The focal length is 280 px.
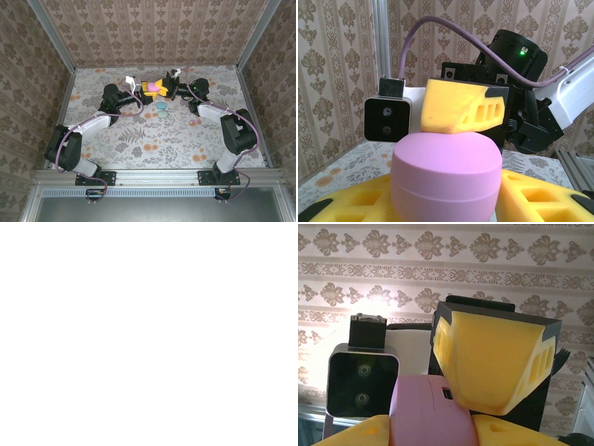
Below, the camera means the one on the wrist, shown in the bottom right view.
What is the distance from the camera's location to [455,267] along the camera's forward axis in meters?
0.688

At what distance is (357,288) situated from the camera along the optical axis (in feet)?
2.419

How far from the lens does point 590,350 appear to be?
0.733 meters

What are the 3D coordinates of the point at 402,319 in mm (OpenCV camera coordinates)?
(-121, -44, 762)

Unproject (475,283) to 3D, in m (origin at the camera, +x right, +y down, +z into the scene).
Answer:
(0.073, -0.128, 0.699)

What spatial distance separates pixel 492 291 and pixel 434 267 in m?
0.159

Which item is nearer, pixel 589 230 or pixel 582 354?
pixel 589 230

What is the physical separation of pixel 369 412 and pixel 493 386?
0.106m

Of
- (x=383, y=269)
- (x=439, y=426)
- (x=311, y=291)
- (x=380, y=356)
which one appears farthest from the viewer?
(x=311, y=291)

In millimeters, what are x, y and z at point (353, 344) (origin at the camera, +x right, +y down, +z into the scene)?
(-58, 6, 171)

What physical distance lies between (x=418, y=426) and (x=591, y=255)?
688 millimetres

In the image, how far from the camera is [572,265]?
25.70 inches

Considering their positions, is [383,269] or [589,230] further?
[383,269]

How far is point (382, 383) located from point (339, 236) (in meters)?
0.633

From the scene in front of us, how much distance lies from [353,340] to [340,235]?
0.611 meters

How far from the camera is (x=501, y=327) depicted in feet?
0.303

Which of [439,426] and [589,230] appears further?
[589,230]

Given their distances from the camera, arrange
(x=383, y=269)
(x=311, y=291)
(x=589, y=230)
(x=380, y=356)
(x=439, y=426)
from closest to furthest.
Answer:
1. (x=439, y=426)
2. (x=380, y=356)
3. (x=589, y=230)
4. (x=383, y=269)
5. (x=311, y=291)

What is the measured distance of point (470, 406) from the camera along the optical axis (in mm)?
89

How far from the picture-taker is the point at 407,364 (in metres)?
0.180

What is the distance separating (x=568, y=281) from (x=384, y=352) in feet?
2.018

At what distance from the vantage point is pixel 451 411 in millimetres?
84

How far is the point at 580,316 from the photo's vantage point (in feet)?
2.300
